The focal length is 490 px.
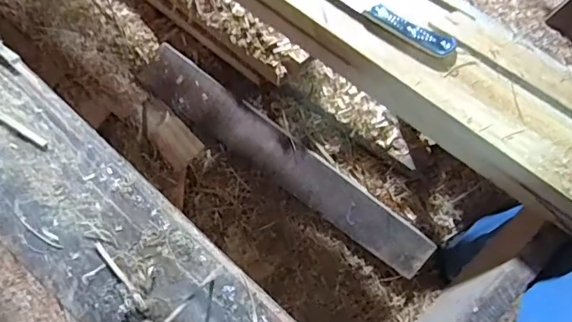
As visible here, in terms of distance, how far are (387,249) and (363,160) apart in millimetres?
167

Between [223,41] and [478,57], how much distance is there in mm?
442

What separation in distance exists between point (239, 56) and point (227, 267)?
44.4cm

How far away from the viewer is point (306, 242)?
91.2 cm

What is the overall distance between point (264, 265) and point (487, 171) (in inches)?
18.46

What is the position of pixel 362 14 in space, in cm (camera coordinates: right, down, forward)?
(7.9, -15.1, 51.1)

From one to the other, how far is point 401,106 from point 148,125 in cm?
52.9

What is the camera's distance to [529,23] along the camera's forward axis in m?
1.07

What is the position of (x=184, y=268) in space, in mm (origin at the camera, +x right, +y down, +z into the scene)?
(-99, 105, 482)

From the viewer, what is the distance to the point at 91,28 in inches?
36.68

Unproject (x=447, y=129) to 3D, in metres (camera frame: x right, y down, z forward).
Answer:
(0.171, -0.033, 0.523)

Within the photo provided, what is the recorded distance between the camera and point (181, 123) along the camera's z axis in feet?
2.98

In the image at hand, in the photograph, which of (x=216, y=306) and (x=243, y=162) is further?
(x=243, y=162)

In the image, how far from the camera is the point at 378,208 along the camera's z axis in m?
0.89

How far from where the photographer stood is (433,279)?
967 mm

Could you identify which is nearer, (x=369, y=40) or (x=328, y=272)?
(x=369, y=40)

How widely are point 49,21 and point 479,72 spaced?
2.659 ft

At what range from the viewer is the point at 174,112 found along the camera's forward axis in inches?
35.59

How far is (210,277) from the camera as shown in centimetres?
48.1

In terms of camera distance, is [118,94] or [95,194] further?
[118,94]

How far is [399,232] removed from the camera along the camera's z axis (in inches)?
35.12
